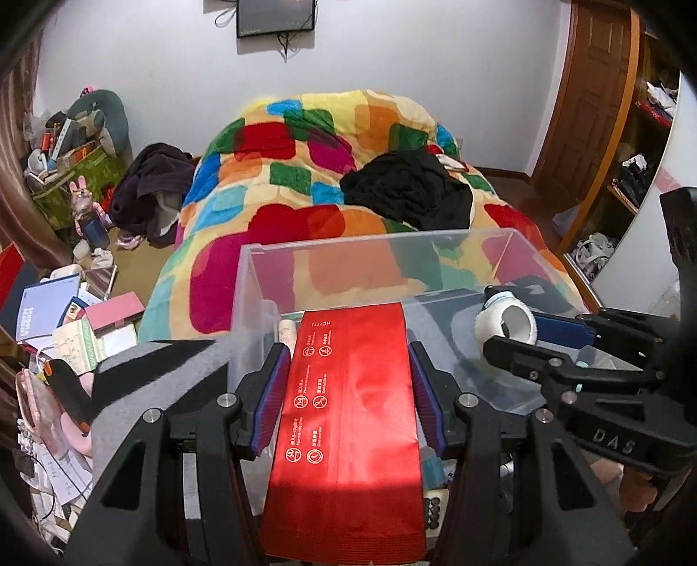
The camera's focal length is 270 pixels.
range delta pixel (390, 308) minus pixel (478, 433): 8 cm
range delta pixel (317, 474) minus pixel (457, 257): -16 cm
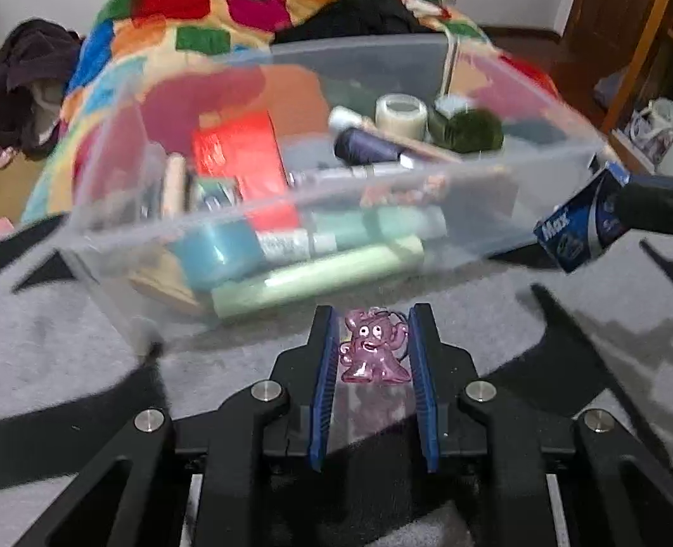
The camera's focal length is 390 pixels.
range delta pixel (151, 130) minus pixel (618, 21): -110 cm
